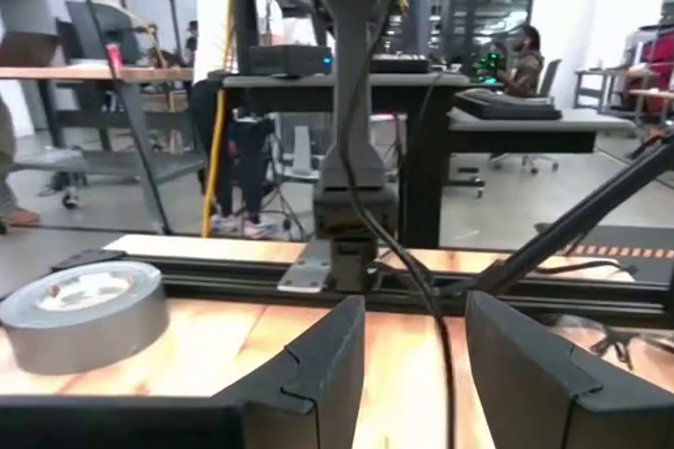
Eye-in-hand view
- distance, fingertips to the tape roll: 0.384 m
